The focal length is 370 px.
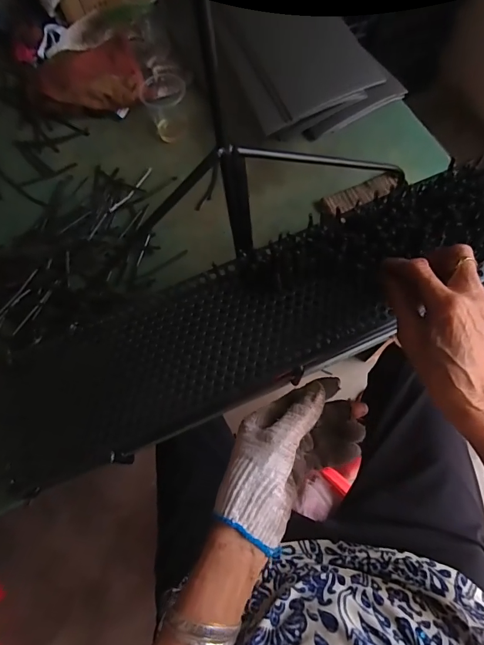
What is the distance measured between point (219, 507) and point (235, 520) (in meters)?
0.016

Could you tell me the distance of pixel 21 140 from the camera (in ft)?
1.959

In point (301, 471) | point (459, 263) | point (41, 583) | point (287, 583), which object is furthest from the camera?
point (41, 583)

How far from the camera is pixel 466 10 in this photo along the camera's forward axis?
3.754 feet

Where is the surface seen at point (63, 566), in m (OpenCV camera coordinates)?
(-0.429, 0.587, 0.898)

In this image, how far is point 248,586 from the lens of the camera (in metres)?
0.274

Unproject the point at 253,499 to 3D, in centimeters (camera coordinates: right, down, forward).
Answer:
(0.8, 12.9, 27.2)

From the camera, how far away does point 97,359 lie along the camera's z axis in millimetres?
400

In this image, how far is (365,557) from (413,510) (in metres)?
0.089

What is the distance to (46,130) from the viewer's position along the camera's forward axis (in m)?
0.606

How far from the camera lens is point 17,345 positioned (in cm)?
44.6

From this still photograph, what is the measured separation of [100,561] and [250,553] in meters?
0.811

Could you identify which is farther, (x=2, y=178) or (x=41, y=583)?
(x=41, y=583)

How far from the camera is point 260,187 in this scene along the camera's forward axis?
53.8 centimetres

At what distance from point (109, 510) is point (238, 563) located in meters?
0.733

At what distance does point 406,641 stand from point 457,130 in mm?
1559

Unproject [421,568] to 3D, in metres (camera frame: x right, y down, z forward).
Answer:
(0.191, 0.262, 0.398)

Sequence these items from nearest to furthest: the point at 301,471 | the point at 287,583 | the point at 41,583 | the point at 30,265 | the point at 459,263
1. the point at 459,263
2. the point at 301,471
3. the point at 287,583
4. the point at 30,265
5. the point at 41,583

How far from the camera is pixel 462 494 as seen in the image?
45.4 centimetres

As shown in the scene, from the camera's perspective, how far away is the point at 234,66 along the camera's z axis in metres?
0.582

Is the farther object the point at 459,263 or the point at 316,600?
the point at 316,600

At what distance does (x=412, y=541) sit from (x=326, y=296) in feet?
0.989

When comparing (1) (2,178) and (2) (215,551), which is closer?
(2) (215,551)
